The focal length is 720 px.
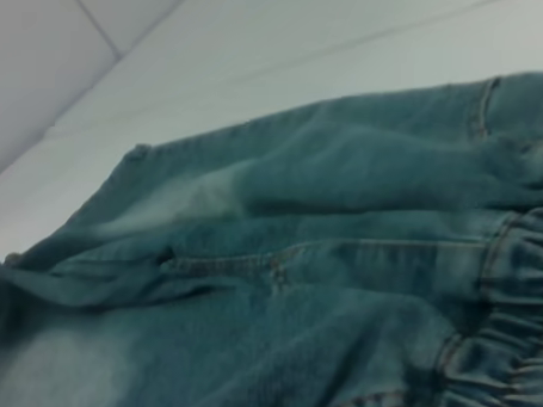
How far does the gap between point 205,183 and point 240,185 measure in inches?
1.60

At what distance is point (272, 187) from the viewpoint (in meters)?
0.411

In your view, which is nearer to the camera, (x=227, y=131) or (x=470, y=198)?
(x=470, y=198)

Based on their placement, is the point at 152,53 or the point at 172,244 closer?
the point at 172,244

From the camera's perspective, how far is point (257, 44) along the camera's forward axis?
30.23 inches

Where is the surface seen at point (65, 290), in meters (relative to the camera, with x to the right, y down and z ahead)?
(-0.139, 0.059, 0.487)

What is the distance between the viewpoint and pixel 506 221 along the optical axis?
27.8 centimetres

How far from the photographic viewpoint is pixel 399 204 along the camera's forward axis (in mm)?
324

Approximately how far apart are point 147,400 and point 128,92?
0.632 m

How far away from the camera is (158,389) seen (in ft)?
1.151

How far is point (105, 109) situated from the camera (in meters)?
0.917

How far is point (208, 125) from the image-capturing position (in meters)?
0.648

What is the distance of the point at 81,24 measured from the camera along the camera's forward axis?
1.065 m

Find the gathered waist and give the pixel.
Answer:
(532, 363)

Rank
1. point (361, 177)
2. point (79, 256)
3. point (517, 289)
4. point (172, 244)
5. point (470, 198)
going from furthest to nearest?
1. point (79, 256)
2. point (172, 244)
3. point (361, 177)
4. point (470, 198)
5. point (517, 289)

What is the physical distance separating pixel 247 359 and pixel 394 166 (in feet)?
0.363

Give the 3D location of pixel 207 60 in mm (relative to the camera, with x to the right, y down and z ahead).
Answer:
(-75, -167, 835)

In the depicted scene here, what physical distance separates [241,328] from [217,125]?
317 millimetres

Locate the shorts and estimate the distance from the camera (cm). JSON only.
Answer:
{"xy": [281, 291], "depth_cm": 34.5}
